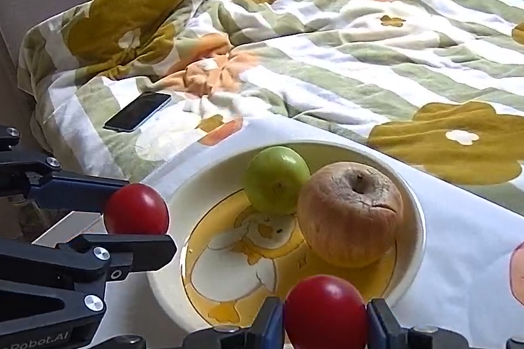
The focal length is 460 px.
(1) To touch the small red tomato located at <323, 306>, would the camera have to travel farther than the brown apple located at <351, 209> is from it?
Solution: no
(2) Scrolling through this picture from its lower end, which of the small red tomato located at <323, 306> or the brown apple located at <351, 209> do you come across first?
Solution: the small red tomato
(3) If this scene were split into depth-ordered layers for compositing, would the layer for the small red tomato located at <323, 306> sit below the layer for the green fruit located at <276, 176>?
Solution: no
